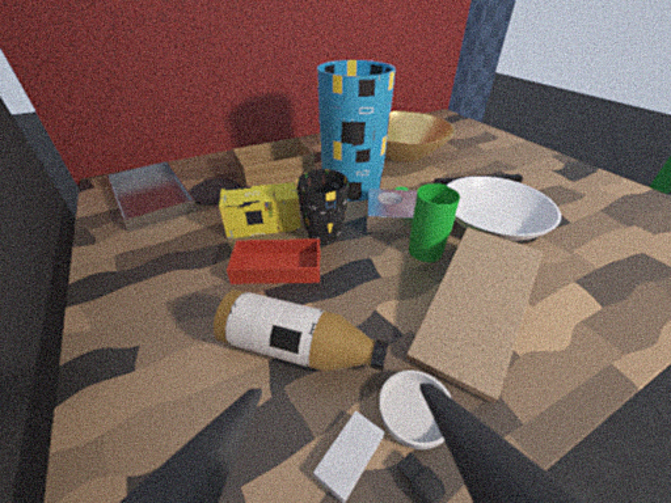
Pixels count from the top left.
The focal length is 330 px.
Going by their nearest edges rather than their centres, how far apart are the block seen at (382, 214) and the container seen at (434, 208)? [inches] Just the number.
0.6
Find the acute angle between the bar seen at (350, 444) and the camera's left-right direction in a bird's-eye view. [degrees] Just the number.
53
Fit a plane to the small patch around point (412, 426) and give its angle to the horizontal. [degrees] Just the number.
0
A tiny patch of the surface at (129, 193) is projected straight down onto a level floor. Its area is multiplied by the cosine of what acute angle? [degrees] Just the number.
0
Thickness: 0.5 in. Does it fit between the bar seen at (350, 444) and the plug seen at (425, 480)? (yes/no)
yes
